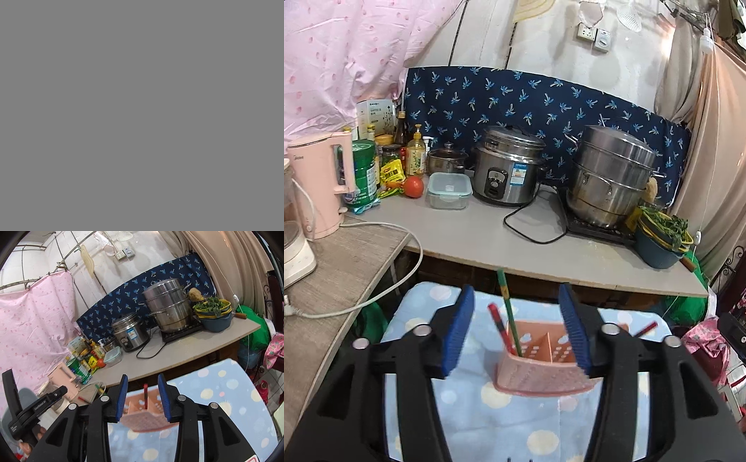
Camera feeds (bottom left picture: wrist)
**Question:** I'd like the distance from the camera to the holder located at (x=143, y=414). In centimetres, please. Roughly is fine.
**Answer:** It's about 24 centimetres away.

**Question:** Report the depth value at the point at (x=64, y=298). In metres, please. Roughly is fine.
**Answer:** I'd estimate 0.86 metres.

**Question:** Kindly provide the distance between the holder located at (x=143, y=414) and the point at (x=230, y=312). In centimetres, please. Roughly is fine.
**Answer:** About 64 centimetres apart.

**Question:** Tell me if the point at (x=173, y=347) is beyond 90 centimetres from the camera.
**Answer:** nope

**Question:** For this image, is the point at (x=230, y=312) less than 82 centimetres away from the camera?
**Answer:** yep

